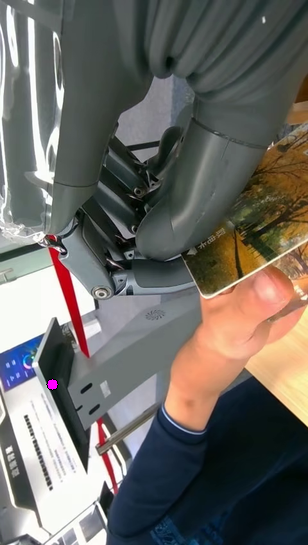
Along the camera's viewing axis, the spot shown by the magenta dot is 72.8 cm out.
